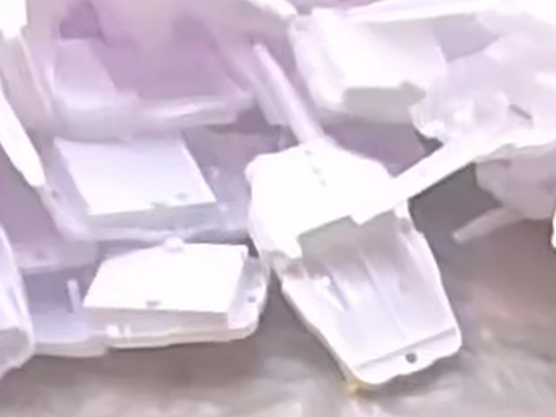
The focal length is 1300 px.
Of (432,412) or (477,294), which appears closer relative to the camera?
(432,412)

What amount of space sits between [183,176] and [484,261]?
133 mm

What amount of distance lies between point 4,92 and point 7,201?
0.05 m

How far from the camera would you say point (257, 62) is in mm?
584

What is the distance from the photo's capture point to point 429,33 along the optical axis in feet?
1.89

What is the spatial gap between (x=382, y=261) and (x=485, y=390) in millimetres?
73

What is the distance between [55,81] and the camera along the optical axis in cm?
54.3

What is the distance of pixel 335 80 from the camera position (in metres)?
0.55

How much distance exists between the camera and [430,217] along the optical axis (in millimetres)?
585

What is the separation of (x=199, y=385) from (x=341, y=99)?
0.13 m

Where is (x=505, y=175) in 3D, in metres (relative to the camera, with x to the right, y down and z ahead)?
(0.100, -0.015, 0.567)

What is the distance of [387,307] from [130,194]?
11.4 cm

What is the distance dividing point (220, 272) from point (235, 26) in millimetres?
137

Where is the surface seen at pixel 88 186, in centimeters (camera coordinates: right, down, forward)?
(-7.6, -0.9, 53.0)

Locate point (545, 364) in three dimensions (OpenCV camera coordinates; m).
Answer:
(0.106, 0.062, 0.509)

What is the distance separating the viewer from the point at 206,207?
0.55 meters

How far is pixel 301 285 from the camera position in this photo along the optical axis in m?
0.52

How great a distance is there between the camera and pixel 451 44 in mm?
592

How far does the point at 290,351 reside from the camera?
521 millimetres
